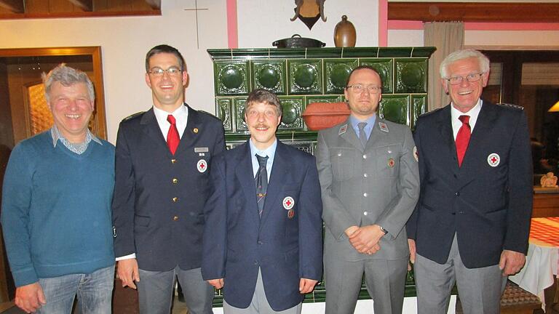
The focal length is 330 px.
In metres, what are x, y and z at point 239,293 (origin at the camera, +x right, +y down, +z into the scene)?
(-0.19, 0.63, 1.55)

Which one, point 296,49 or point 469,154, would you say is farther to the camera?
point 296,49

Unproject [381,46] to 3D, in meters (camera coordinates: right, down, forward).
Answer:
(0.95, -1.03, 3.13)

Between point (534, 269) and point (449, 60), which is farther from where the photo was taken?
point (534, 269)

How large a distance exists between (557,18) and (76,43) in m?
5.57

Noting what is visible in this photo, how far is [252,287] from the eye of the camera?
154 cm

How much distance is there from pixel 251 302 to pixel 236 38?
2643 mm

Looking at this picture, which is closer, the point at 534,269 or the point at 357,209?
the point at 357,209

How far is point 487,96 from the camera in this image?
15.1 feet

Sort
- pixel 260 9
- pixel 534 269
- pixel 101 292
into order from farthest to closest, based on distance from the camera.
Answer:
pixel 260 9, pixel 534 269, pixel 101 292

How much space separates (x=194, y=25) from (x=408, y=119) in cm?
237

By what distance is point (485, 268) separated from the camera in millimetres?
1722

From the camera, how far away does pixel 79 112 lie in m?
1.60

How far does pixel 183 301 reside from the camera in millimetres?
3373

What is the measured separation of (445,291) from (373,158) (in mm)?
814

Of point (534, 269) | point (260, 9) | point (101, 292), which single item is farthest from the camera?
point (260, 9)

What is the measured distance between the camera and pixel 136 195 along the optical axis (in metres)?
1.68

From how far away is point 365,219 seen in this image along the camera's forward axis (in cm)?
181

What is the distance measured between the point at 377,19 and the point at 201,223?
109 inches

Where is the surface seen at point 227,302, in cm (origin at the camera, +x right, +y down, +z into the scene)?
(-25, 69, 159)

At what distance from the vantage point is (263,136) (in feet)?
5.17

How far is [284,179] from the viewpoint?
158cm

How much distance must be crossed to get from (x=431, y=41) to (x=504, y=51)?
4.17 ft
